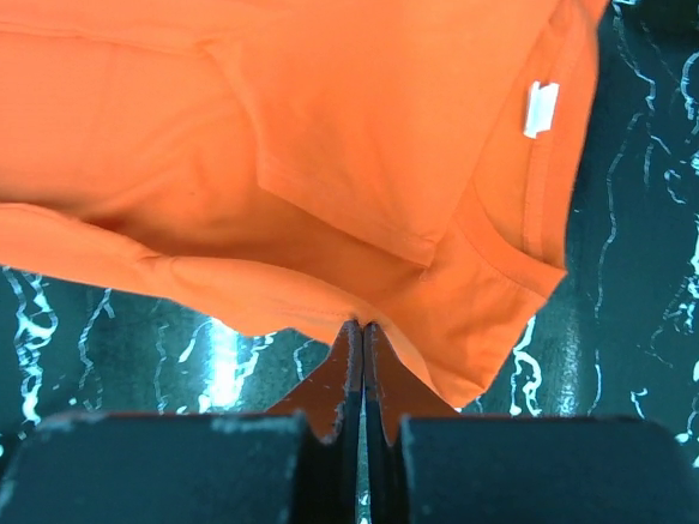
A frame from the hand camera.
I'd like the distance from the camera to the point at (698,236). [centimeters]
The depth is 29 cm.
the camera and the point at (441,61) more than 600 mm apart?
No
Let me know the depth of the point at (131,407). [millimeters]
Looks like 328 mm.
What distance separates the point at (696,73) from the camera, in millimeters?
Close to 283 mm.
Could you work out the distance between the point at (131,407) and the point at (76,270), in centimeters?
It comes to 10 cm.
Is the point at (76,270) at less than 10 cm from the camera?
No
